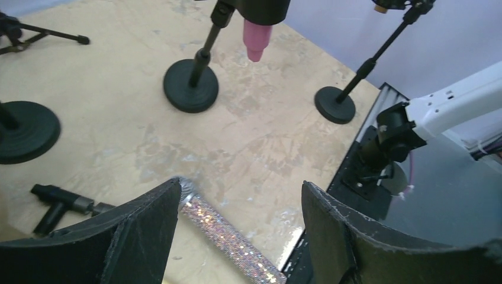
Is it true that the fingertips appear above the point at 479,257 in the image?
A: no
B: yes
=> B
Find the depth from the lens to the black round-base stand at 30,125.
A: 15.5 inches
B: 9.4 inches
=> A
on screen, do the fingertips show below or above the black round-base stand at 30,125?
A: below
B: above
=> A
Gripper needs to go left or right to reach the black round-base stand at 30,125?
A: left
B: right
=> A
